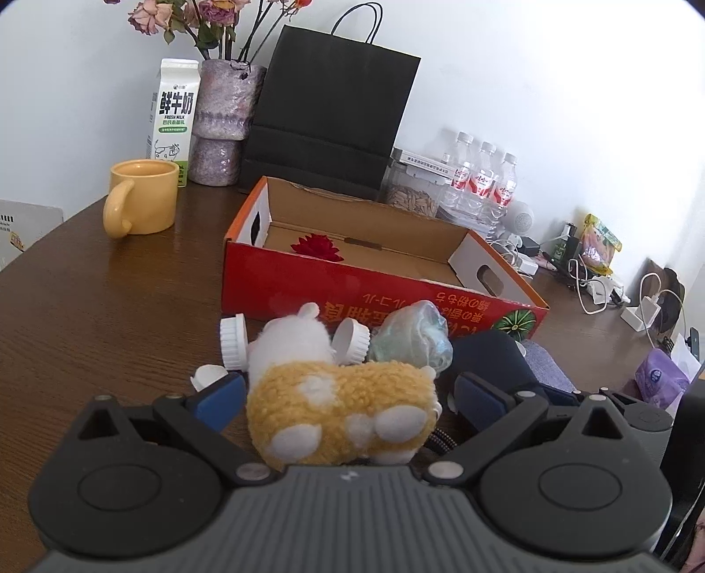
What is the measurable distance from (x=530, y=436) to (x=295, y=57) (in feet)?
1.988

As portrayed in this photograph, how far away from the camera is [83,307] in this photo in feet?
0.722

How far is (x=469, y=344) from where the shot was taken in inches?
10.33

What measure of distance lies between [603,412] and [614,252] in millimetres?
1047

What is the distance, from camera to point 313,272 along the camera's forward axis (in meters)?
0.260

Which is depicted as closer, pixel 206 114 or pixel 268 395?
pixel 268 395

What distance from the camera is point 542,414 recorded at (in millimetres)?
79

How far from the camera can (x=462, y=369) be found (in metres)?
0.247

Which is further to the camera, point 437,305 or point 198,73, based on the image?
point 198,73

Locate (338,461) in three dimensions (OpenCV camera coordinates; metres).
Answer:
(-0.006, 0.084, 0.152)

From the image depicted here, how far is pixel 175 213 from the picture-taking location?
1.289 feet

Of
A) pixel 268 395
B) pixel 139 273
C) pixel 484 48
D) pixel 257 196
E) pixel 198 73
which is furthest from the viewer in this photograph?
pixel 484 48

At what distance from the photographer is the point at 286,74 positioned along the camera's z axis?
0.470 m

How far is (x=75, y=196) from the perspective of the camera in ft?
2.013

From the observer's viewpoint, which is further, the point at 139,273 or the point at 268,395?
the point at 139,273

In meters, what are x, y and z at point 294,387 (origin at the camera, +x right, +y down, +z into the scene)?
(-0.028, 0.045, 0.156)

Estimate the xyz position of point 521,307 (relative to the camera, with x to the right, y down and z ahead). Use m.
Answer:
(0.173, 0.013, 0.301)

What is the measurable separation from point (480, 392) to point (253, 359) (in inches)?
5.34

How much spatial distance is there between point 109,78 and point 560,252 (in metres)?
1.228

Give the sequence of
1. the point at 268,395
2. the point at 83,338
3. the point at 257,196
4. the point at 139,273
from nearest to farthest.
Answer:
1. the point at 268,395
2. the point at 83,338
3. the point at 139,273
4. the point at 257,196

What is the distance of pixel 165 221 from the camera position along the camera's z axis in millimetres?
366

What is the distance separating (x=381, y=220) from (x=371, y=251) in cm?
4.8

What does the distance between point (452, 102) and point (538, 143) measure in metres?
0.247
